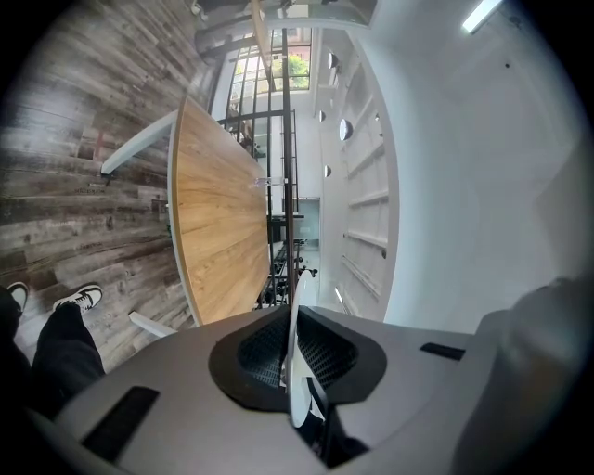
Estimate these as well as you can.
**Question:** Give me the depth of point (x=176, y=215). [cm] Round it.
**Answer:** Roughly 29 cm

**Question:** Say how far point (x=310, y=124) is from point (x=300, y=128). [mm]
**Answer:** Roughly 469 mm

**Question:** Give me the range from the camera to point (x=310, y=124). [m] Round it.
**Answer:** Roughly 4.99 m

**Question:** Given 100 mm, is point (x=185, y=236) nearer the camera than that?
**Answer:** No

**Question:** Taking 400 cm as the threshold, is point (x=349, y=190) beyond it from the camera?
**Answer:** Yes

